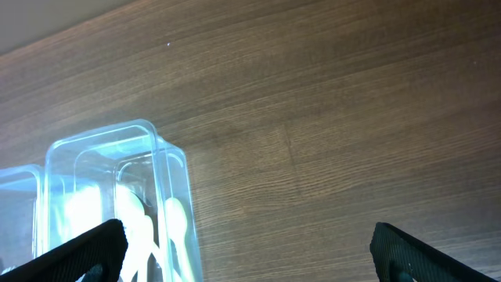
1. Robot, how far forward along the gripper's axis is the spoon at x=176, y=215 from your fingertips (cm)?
18.9 centimetres
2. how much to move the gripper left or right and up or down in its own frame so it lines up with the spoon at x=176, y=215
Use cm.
left by 9.5 centimetres; down by 15.7 centimetres
